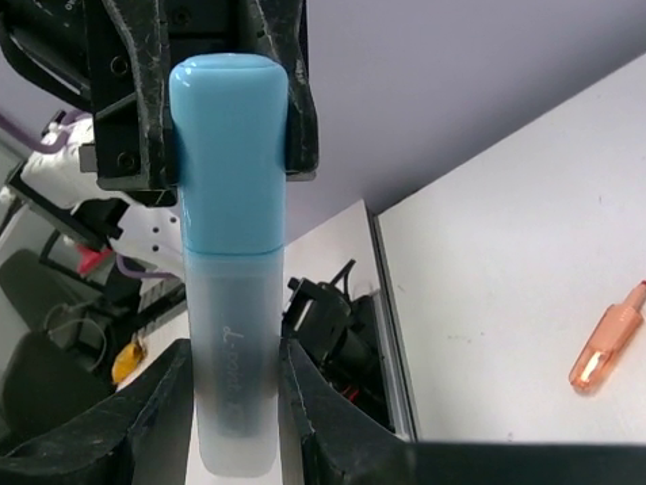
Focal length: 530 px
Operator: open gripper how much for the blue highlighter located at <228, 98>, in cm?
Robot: 2.3 centimetres.
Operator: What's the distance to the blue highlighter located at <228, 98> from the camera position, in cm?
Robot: 10.5 centimetres.
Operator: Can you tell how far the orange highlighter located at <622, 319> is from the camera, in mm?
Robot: 455 millimetres.
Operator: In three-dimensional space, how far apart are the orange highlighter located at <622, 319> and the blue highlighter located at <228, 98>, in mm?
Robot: 480 millimetres.
